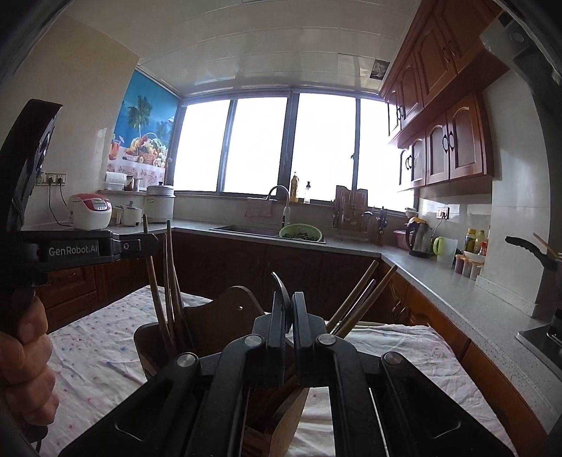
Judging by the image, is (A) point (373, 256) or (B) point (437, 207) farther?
(B) point (437, 207)

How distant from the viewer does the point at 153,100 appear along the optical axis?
154.9cm

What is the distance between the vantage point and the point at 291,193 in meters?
1.82

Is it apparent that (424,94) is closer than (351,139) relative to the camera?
Yes

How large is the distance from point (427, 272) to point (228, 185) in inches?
76.23

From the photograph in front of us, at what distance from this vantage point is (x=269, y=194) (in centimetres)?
182.1

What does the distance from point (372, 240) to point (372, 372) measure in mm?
1661

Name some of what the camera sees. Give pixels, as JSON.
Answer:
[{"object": "dark thin metal utensil handle", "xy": [281, 285]}]

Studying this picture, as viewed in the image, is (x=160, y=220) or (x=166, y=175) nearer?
(x=160, y=220)

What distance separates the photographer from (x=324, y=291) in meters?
1.30

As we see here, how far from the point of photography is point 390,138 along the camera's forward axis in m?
1.55

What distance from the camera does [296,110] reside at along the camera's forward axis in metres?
1.91

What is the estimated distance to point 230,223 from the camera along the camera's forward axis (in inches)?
76.43

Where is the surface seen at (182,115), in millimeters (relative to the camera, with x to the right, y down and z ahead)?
(-1232, -1504, 2054)

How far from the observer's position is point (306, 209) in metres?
1.79

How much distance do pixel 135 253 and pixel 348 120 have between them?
2.23 meters

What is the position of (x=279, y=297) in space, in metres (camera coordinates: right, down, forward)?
(-0.003, 0.030, 0.114)

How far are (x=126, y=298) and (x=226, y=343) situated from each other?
0.44m
